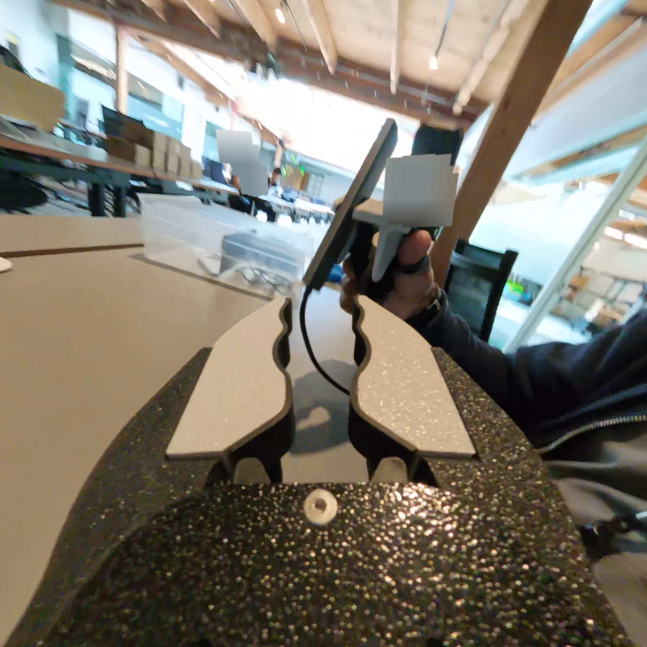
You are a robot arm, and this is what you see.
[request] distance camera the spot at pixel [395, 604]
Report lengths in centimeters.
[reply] 3.9 centimeters
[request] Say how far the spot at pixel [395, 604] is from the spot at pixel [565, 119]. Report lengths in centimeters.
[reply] 515.5 centimeters
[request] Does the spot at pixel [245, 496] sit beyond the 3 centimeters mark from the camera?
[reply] Yes
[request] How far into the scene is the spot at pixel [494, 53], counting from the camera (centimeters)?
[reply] 330.2 centimeters
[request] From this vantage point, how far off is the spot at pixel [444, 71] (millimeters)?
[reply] 4456 millimeters
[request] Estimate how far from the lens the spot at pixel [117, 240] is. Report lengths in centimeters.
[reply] 51.0 centimeters
